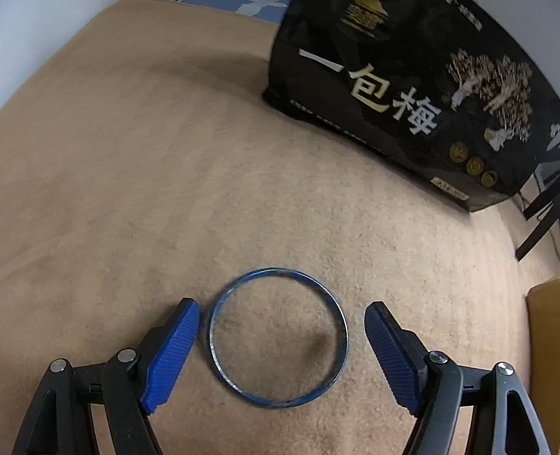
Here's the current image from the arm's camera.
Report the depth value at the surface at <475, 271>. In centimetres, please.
17.5 centimetres.

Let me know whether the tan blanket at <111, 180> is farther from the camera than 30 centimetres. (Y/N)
N.

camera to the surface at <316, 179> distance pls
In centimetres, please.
16.3 centimetres.

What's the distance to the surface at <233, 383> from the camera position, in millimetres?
100 millimetres.

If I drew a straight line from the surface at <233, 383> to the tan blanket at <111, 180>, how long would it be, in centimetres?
12.4 centimetres.

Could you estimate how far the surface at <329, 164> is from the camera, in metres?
0.172 metres.

